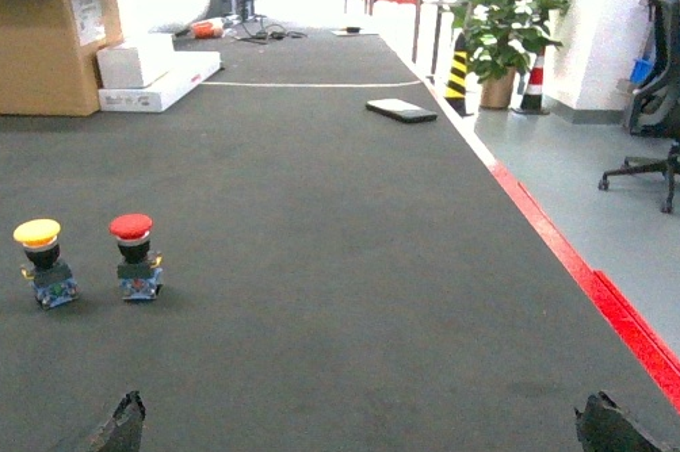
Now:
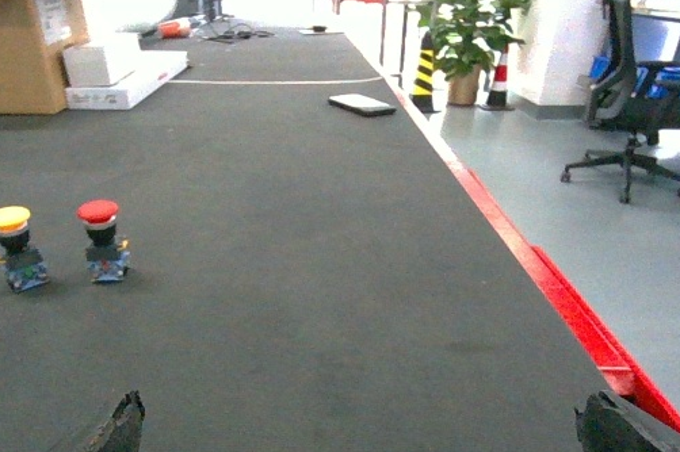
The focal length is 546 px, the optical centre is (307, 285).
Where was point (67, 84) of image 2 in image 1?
[100, 86]
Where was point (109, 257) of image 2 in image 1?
[141, 275]
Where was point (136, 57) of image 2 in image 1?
[169, 58]
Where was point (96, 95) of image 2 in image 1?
[129, 97]
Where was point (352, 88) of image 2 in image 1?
[390, 92]
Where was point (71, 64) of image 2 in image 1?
[104, 65]
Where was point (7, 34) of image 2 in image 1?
[42, 34]
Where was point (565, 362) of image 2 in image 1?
[644, 409]
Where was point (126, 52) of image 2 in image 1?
[160, 52]
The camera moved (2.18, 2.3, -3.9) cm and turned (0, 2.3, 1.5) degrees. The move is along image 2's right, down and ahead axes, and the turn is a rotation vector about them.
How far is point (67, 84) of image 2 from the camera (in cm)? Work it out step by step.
Same point in image 1: (100, 86)
Lens distortion: small
Without the rotation = (100, 86) rotated by (0, -2.3, -1.5) degrees = (69, 89)
Parallax in y = 89 - 84 = 5 px, too small to triangulate
Depth by eye ~ 117.8 cm
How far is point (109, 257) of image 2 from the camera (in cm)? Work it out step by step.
Same point in image 1: (141, 275)
Lens distortion: small
Without the rotation = (141, 275) rotated by (0, -2.3, -1.5) degrees = (117, 280)
Parallax in y = 280 - 257 = 23 px
Pixels from centre = 280 - 285 = -5 px
Depth = (focal length * move down - pixels from centre * move ahead) / parallax = (546 * 2.3 - (-5) * (-3.9)) / 23 = (1255.8 - 19.5) / 23 = 1236.3 / 23 = 53.8 cm
